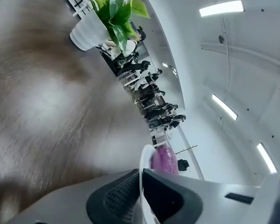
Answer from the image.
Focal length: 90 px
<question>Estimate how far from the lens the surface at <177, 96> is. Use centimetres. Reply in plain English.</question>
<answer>The surface at <177, 96> lies at roughly 537.8 centimetres from the camera.</answer>
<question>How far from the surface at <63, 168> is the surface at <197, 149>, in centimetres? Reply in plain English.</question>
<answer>Between the surface at <197, 149> and the surface at <63, 168>, the distance is 414.7 centimetres.</answer>
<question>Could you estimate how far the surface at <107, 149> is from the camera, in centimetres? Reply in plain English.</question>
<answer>Measured from the camera, the surface at <107, 149> is 17.1 centimetres away.</answer>
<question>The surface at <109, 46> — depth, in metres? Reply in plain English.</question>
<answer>In this image, the depth of the surface at <109, 46> is roughly 1.460 metres.</answer>
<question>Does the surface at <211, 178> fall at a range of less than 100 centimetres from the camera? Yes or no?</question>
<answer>no</answer>
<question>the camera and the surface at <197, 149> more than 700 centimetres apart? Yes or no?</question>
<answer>no</answer>
